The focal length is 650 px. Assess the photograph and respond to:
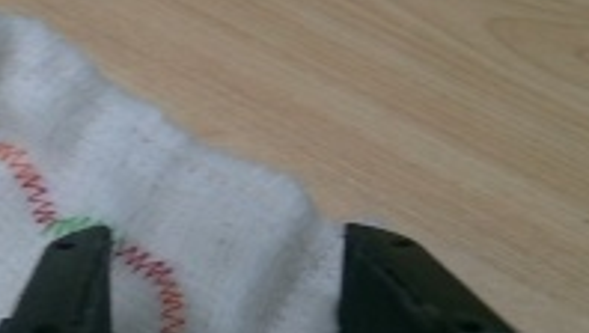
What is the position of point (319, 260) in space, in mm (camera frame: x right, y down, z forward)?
(4, 15, 102)

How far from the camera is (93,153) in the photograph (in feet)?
0.384

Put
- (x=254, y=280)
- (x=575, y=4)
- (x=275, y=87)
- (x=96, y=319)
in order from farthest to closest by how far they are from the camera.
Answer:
(x=575, y=4) → (x=275, y=87) → (x=254, y=280) → (x=96, y=319)

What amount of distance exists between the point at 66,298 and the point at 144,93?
0.073 meters

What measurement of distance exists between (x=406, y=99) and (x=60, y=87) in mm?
72

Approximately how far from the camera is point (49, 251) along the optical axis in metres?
0.083

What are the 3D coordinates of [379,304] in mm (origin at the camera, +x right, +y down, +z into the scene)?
(10, 17, 82)

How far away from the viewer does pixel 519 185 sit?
13.6 cm

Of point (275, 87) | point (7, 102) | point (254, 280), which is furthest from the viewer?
point (275, 87)

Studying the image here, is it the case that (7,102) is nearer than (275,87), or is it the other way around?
(7,102)

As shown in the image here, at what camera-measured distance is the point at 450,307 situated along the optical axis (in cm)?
7.4

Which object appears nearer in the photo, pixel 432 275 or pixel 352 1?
pixel 432 275

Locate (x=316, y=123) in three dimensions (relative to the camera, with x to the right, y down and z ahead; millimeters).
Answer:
(4, -9, 139)

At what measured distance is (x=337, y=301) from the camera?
97mm

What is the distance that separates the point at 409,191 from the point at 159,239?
55mm

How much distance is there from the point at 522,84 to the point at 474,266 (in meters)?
0.047

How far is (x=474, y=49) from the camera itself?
156 millimetres

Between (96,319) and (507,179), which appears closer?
(96,319)

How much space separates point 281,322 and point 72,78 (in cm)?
6.6

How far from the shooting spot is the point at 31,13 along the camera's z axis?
14.7 centimetres

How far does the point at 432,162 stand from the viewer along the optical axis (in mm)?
137

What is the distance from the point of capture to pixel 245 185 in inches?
4.08

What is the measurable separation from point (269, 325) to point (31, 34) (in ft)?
0.247
